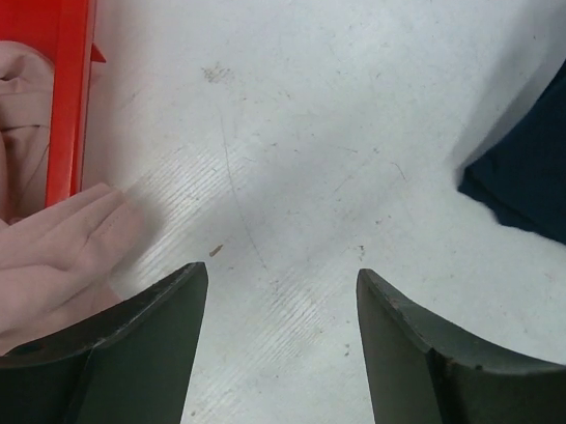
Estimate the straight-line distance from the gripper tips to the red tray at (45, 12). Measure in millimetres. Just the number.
257

